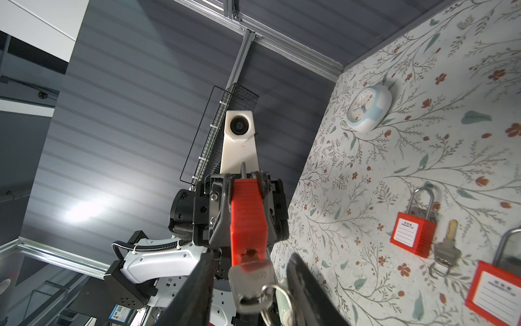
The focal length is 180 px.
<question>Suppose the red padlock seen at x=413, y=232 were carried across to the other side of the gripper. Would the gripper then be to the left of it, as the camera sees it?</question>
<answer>no</answer>
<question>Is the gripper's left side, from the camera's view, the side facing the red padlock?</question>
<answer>no</answer>
